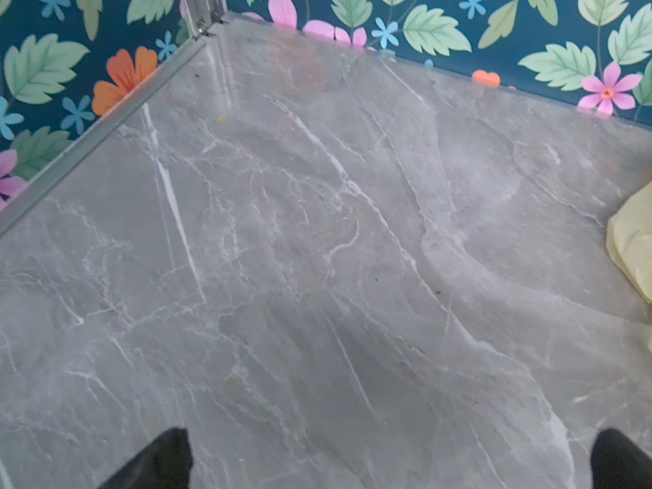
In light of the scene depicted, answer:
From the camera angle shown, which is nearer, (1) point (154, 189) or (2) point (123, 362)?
(2) point (123, 362)

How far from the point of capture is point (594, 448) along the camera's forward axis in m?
0.083

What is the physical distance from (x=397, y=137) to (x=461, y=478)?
0.847 feet

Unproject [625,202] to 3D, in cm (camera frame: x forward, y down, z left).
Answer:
(29.8, -3.1, -24.5)

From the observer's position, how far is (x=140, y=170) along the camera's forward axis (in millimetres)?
351

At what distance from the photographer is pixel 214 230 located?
316mm

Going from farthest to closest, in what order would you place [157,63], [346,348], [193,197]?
1. [157,63]
2. [193,197]
3. [346,348]

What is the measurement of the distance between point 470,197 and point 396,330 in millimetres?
131

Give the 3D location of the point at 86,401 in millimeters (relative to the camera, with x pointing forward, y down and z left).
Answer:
(255, 79, 126)

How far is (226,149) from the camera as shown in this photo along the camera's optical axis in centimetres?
36.3

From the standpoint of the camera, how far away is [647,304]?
26.9 cm

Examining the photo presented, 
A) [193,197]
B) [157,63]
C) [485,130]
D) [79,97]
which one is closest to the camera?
[193,197]

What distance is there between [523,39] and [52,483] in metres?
0.492

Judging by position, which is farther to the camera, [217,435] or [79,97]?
[79,97]

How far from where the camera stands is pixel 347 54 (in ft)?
1.451

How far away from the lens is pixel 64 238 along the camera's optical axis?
1.036 ft

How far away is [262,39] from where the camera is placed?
457 mm

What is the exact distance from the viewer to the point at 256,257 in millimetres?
302

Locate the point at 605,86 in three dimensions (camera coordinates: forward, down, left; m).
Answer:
(0.395, -0.161, -0.304)

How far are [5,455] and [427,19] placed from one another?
466mm

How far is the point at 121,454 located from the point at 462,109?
14.32 inches

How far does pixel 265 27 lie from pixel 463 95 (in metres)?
0.235

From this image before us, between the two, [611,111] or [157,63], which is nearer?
[611,111]
